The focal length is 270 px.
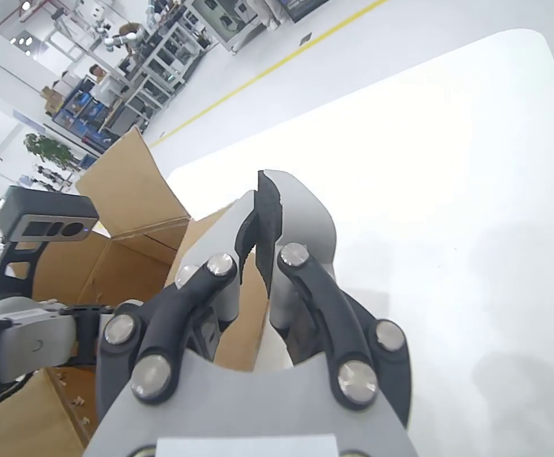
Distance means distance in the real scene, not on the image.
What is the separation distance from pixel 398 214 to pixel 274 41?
3128 millimetres

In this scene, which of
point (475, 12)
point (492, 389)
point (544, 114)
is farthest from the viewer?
point (475, 12)

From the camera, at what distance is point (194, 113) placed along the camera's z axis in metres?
3.382

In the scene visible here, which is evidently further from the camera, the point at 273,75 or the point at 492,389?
the point at 273,75

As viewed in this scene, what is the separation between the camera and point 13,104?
4253 millimetres

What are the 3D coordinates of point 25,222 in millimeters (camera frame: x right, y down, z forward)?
(-192, -3, 194)

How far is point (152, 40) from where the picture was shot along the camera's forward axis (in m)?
4.056

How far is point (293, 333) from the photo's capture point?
3.65 inches

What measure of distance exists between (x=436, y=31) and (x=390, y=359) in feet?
5.845

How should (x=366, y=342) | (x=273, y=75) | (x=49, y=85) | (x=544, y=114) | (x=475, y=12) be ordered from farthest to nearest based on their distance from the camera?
(x=49, y=85)
(x=273, y=75)
(x=475, y=12)
(x=544, y=114)
(x=366, y=342)

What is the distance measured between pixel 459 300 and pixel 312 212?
0.711ft

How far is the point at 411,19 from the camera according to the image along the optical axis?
143.1 centimetres

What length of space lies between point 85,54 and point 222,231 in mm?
6735

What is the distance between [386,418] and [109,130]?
6.068m

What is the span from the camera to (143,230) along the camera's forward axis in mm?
414

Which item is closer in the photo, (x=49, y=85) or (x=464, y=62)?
(x=464, y=62)

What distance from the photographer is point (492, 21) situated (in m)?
1.077

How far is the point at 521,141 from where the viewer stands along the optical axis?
0.868 ft

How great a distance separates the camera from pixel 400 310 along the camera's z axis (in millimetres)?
273

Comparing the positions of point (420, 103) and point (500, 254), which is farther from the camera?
point (420, 103)

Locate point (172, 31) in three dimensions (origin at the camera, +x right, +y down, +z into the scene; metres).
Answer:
(-1.788, -3.317, 4.090)

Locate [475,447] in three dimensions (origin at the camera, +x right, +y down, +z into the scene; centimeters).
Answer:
(13.4, 14.8, 19.4)

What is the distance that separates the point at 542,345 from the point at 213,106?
3.340 m
